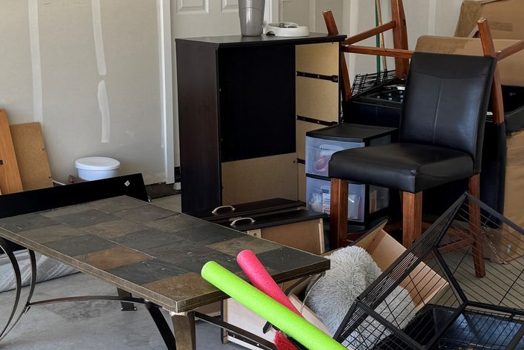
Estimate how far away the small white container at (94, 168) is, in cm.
518.4
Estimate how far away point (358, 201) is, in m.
4.480
